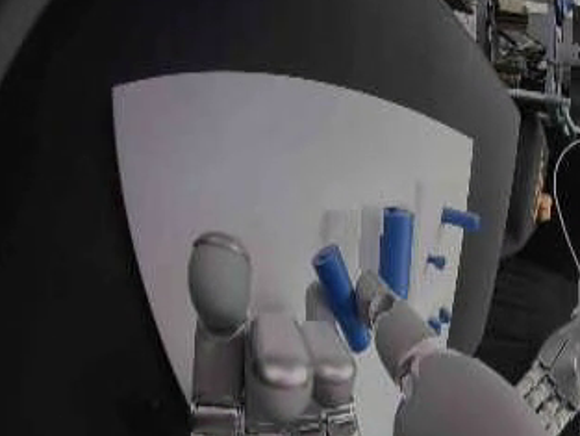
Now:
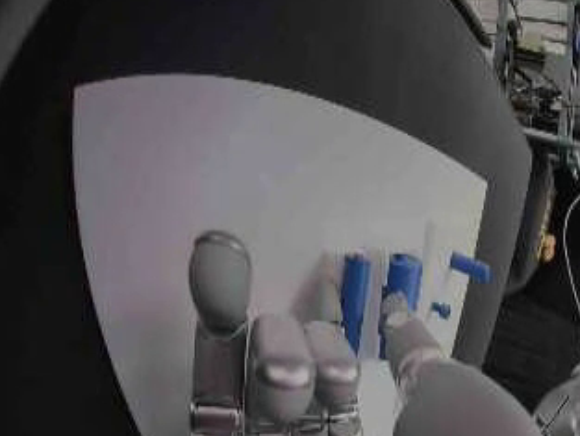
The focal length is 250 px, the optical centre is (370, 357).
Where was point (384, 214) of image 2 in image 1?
[378, 176]
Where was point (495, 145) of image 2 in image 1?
[480, 107]
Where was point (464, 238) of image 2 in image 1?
[456, 195]
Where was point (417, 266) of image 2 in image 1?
[409, 215]
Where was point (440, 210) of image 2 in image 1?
[429, 170]
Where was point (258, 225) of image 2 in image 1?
[271, 190]
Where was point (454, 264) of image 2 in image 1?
[447, 218]
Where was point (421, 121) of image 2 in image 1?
[405, 90]
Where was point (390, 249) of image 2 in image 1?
[385, 207]
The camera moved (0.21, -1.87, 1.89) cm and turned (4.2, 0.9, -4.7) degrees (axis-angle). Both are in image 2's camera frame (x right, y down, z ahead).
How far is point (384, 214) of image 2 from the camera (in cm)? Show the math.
In image 1: (378, 176)
Lens distortion: too large to triangulate
Depth ≈ 16.1 cm
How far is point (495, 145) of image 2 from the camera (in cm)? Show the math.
In image 1: (480, 107)
Lens distortion: too large to triangulate
Depth ≈ 28.4 cm
